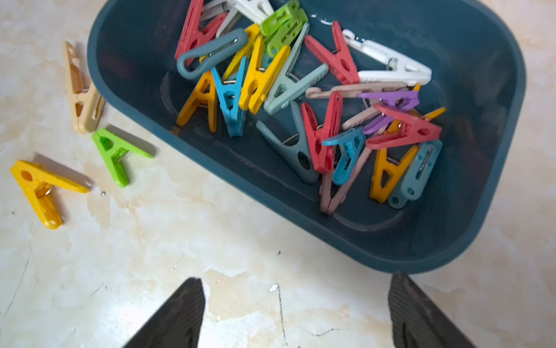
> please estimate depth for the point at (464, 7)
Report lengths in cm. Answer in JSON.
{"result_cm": 15.0}
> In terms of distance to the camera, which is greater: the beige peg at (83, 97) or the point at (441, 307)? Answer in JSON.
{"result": "beige peg at (83, 97)"}
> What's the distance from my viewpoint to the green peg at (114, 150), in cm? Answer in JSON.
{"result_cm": 20.9}
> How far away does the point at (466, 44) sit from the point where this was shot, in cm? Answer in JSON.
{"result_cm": 16.4}
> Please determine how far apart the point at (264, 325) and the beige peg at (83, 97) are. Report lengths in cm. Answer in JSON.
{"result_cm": 20.9}
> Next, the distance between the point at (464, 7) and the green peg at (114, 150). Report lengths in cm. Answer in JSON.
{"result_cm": 26.2}
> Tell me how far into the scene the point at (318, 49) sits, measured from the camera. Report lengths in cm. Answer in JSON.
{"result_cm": 20.6}
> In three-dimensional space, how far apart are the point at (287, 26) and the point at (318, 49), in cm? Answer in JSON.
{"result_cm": 3.0}
